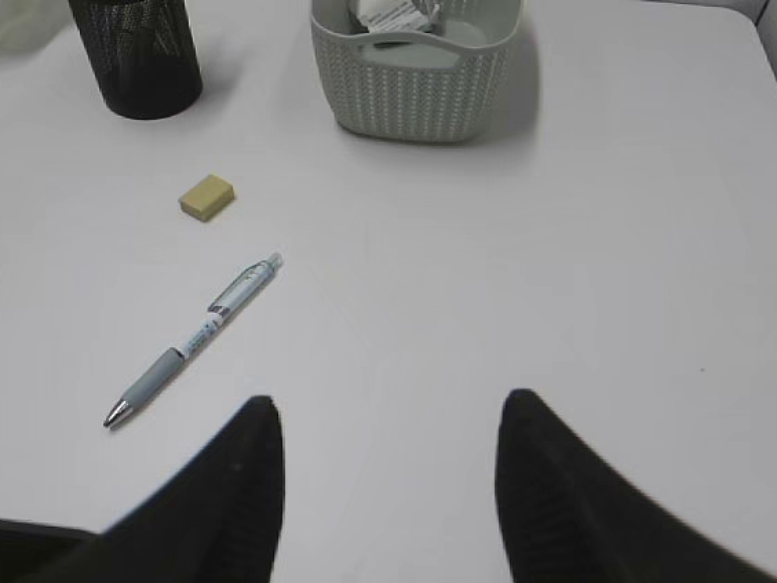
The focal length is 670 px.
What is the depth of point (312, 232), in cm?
46.2
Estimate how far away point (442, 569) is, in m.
0.330
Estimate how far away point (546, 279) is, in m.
0.441
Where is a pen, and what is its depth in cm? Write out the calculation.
Location: (193, 341)
Endpoints: (107, 428), (278, 254)
Apparent span = √((278 − 107)² + (428 − 254)²) = 244 px
Physical span ≈ 14.7 cm
Distance from the camera = focal length × physical span ÷ apparent span = 670 × 14.7 ÷ 244 = 40.4 cm
